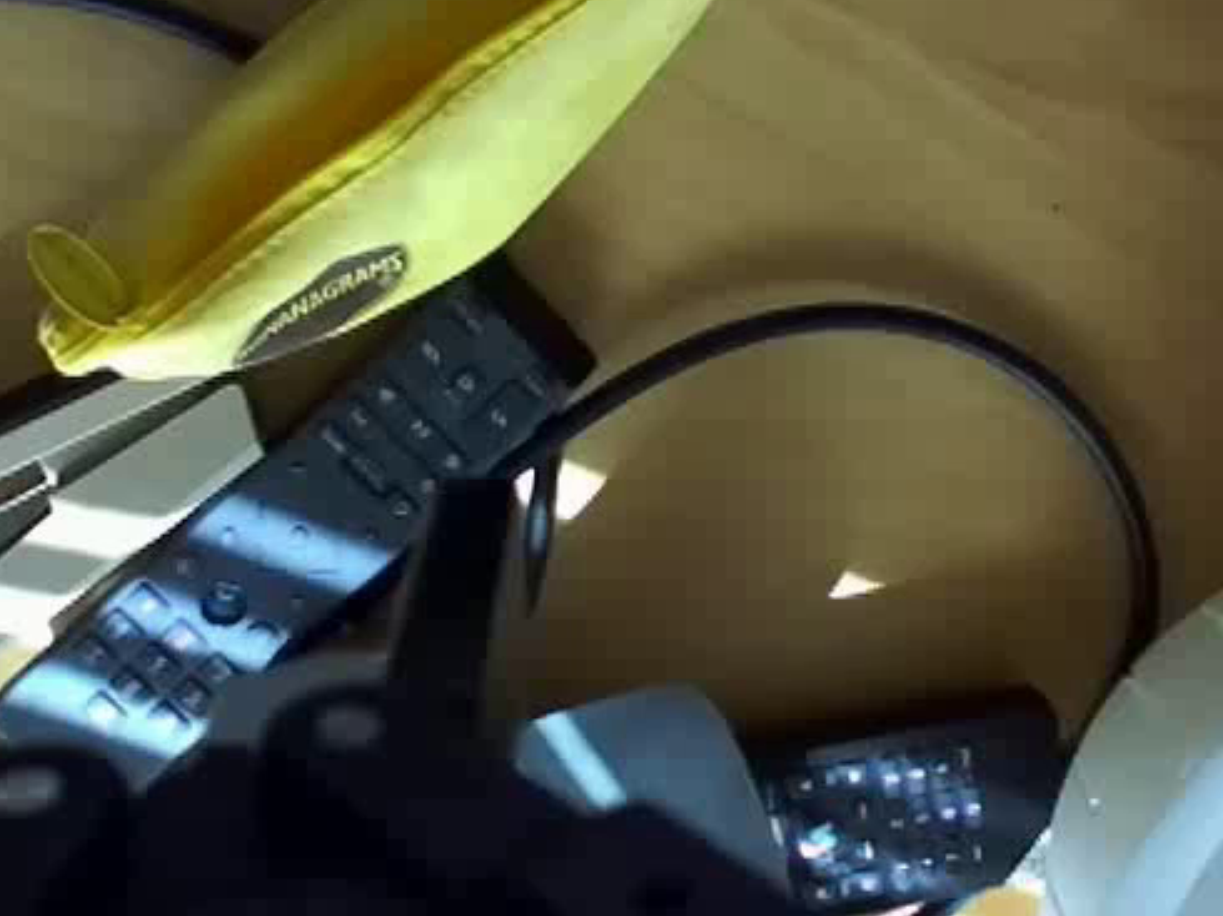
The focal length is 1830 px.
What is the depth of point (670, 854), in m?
0.095
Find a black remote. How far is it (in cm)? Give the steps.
Position in the image: (273, 557)
Opposite edges: (237, 480), (349, 608)
Apparent size = √((349 - 237)² + (608 - 480)²) = 170 px
True size ≈ 4.5 cm
Depth = focal length · true size / apparent size = 1830 · 4.5 / 170 = 48.4 cm
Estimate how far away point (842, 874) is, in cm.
51.8
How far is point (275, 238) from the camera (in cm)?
40.7
